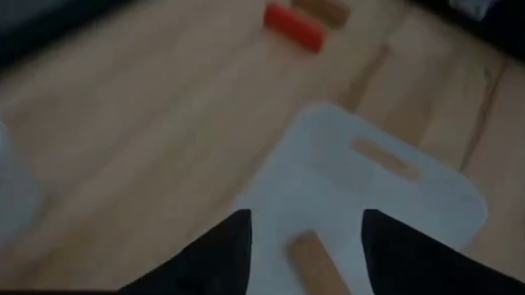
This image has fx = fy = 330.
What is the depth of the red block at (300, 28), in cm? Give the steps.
Physical size ≈ 7.5 cm
Endpoints: (266, 10), (323, 41)
Size in pixels = √((323 - 266)² + (41 - 10)²) = 65 px
Distance = focal length × physical size / size in pixels = 330 × 7.5 / 65 = 38.1 cm
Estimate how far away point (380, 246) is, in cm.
9.0
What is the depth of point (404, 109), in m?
0.365
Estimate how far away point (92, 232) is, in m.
0.245
